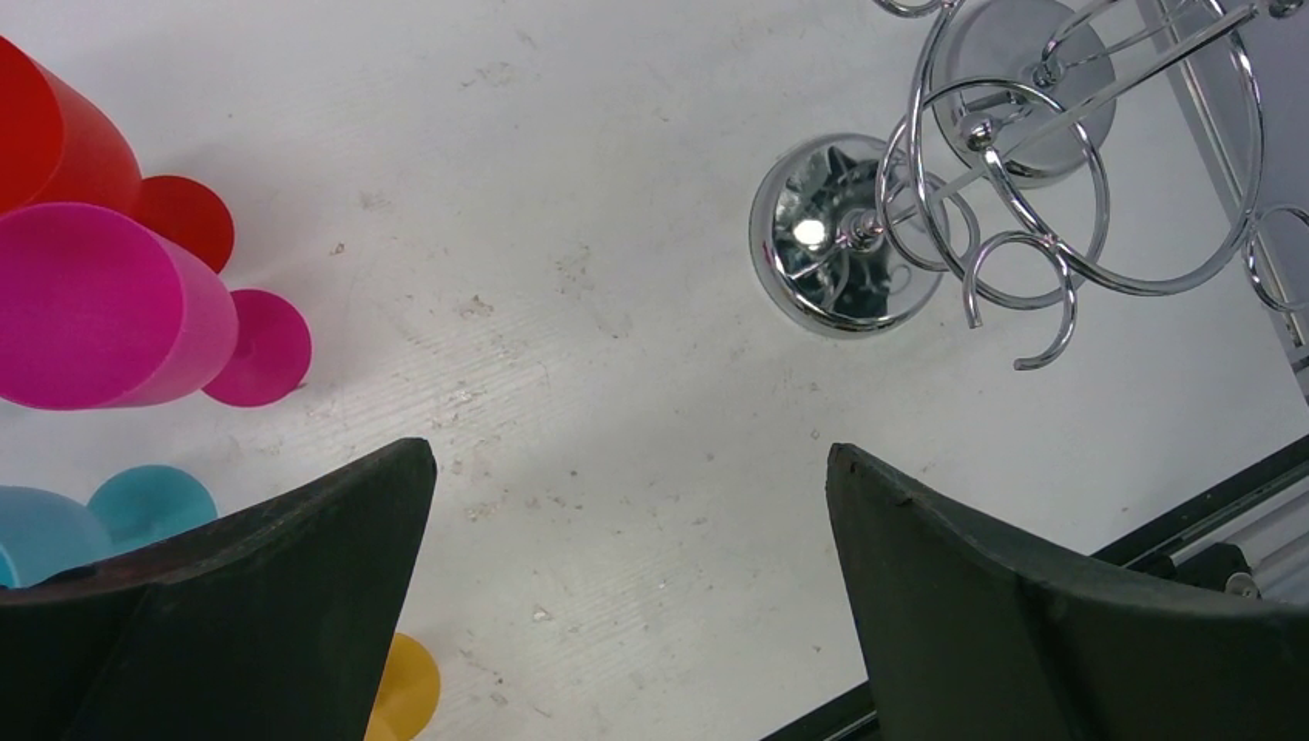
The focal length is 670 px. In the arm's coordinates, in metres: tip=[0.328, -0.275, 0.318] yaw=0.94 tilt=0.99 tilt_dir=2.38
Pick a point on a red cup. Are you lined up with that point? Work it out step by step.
Red cup: at (65, 153)
Going straight down, the gripper lands at: (562, 443)
Offset right in the image ≈ -0.206 m
Offset up in the image ≈ 0.114 m
Image right, in the arm's axes = (cos(yaw), sin(yaw)) = (cos(0.94), sin(0.94)) = (0.590, 0.808)
Image up, in the arm's axes = (-sin(yaw), cos(yaw)) = (-0.808, 0.590)
Move = offset right * image right + offset up * image up = -0.206 * (0.590, 0.808) + 0.114 * (-0.808, 0.590) = (-0.214, -0.099) m
New position = tip + move = (0.328, -0.275) + (-0.214, -0.099) = (0.114, -0.374) m
Length of the move = sqrt((-0.214)^2 + (-0.099)^2) = 0.236 m
Lined up (within 0.02 m)? 0.236 >= 0.02, so no
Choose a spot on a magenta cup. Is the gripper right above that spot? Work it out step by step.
Magenta cup: at (116, 304)
Going straight down, the gripper lands at: (562, 443)
Offset right in the image ≈ -0.188 m
Offset up in the image ≈ 0.056 m
Image right, in the arm's axes = (cos(yaw), sin(yaw)) = (cos(0.94), sin(0.94)) = (0.590, 0.808)
Image up, in the arm's axes = (-sin(yaw), cos(yaw)) = (-0.808, 0.590)
Move = offset right * image right + offset up * image up = -0.188 * (0.590, 0.808) + 0.056 * (-0.808, 0.590) = (-0.156, -0.119) m
New position = tip + move = (0.328, -0.275) + (-0.156, -0.119) = (0.172, -0.394) m
Length of the move = sqrt((-0.156)^2 + (-0.119)^2) = 0.196 m
Lined up (within 0.02 m)? 0.196 >= 0.02, so no
